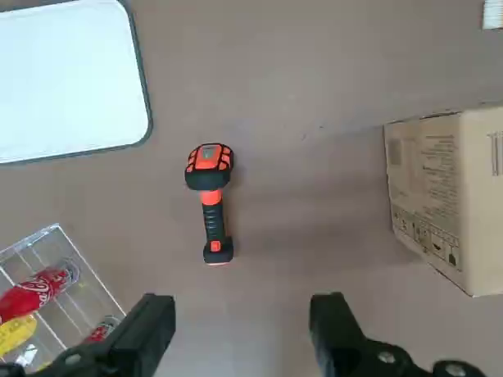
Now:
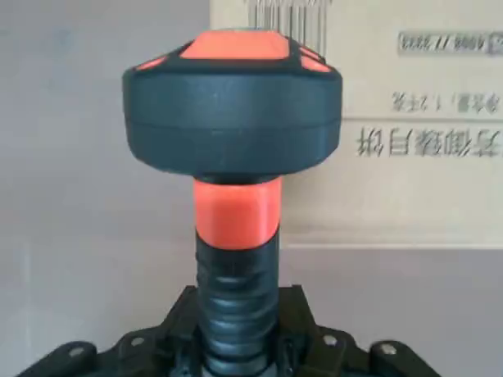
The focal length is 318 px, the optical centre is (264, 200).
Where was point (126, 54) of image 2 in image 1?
[288, 131]
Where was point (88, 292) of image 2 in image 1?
[275, 321]
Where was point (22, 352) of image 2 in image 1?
[228, 373]
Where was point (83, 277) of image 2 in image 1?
[270, 310]
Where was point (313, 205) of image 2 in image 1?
out of view
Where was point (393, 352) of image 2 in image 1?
on the gripper
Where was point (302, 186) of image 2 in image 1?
out of view
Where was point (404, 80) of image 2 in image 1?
out of view
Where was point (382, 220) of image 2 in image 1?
out of view
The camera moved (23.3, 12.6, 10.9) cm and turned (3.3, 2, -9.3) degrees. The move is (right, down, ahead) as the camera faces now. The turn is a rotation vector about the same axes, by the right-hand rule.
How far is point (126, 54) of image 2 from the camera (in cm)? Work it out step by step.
Match in image 1: (288, 131)
Lens distortion: small
Without the rotation = (288, 131) rotated by (-3.3, -2, 9.3) degrees = (286, 154)
Disparity in x = 286 - 126 = 160 px
Pixels from centre = 286 - 264 = 22 px
Depth = (focal length · move right - pixels from centre · move ahead) / disparity = (318 · 23.3 - 22 · 10.9) / 160 = (7409.4 - 239.8) / 160 = 7169.6 / 160 = 44.8 cm
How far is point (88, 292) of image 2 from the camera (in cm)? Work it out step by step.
Match in image 1: (275, 321)
Lens distortion: small
Without the rotation = (275, 321) rotated by (-3.3, -2, 9.3) degrees = (242, 342)
Disparity in x = 242 - 88 = 154 px
Pixels from centre = 242 - 264 = -22 px
Depth = (focal length · move right - pixels from centre · move ahead) / disparity = (318 · 23.3 - (-22) · 10.9) / 154 = (7409.4 - (-239.8)) / 154 = 7649.2 / 154 = 49.7 cm
